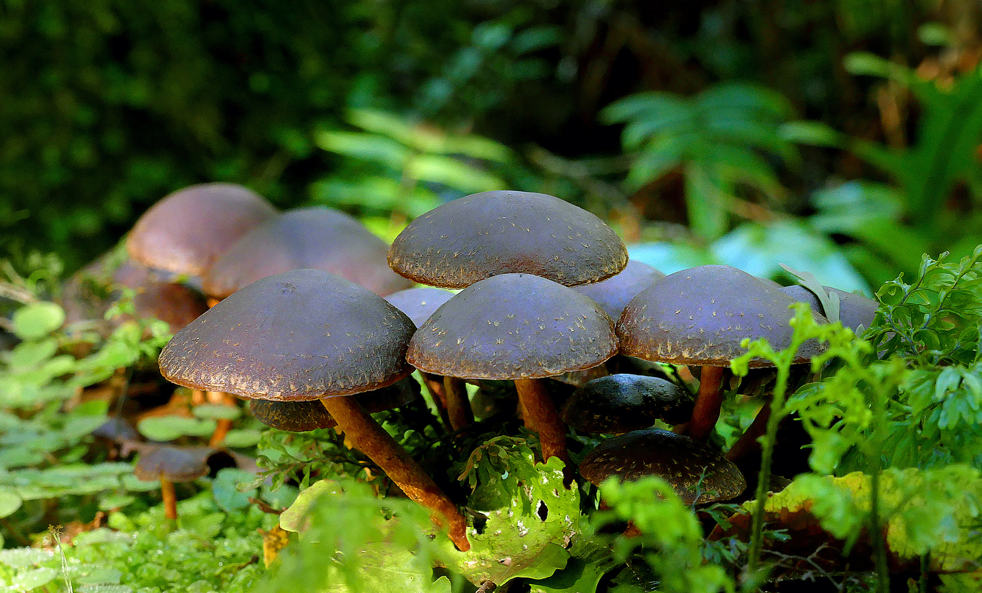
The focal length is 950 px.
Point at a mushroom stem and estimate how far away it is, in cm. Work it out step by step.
Position in the image: (396, 464)
Edges: (331, 397), (468, 549)
Size in the image = sqrt((468 - 331)**2 + (549 - 397)**2) = 205 px
Real size ~ 4.0 cm
Distance from the camera = focal length * real size / size in the image = 950 * 4.0 / 205 = 18.5 cm
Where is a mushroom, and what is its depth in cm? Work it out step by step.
Position in the image: (312, 364)
Edges: (221, 302), (465, 523)
Size in the image = sqrt((465 - 221)**2 + (523 - 302)**2) = 329 px
Real size ~ 5.8 cm
Distance from the camera = focal length * real size / size in the image = 950 * 5.8 / 329 = 16.7 cm
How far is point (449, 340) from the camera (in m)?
0.16
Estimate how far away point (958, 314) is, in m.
0.17
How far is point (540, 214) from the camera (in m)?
0.18
